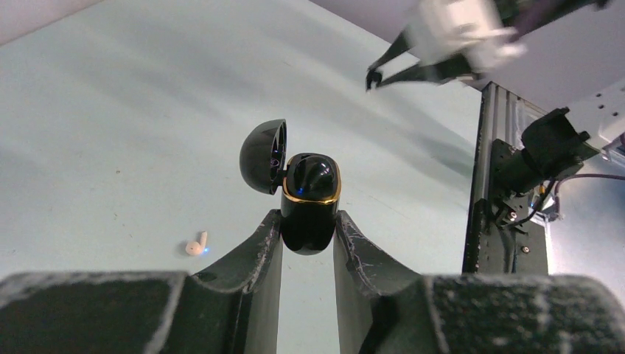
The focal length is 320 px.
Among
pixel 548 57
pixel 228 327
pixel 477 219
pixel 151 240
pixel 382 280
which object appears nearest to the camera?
pixel 228 327

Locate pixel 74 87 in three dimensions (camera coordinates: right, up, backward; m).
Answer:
(-0.327, 0.122, -0.426)

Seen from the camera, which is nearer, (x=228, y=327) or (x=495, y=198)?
(x=228, y=327)

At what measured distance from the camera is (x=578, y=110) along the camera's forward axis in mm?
437

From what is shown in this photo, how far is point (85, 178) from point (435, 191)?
0.49 metres

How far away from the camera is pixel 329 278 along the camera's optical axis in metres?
0.38

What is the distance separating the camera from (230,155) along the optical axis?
436 millimetres

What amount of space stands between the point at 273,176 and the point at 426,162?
0.48m

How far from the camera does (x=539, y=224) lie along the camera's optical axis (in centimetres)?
53.1

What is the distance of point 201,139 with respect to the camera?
43.8cm

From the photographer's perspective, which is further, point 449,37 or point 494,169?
point 494,169

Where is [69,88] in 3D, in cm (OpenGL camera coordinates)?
(-33.0, 12.0, -42.3)

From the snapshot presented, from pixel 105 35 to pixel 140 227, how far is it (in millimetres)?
340

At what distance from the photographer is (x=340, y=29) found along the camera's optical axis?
701 millimetres

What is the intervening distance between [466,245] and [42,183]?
557 millimetres

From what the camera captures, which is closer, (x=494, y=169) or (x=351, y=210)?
(x=351, y=210)

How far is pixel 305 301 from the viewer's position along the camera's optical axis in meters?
0.36

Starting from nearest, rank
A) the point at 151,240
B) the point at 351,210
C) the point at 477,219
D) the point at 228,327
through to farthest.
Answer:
1. the point at 228,327
2. the point at 151,240
3. the point at 351,210
4. the point at 477,219

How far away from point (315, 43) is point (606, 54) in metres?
0.59

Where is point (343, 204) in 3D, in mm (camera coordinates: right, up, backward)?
(41, -38, -446)

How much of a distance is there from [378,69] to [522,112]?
0.55 m

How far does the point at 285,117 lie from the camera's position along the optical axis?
0.51 metres

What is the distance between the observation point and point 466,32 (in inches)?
7.97
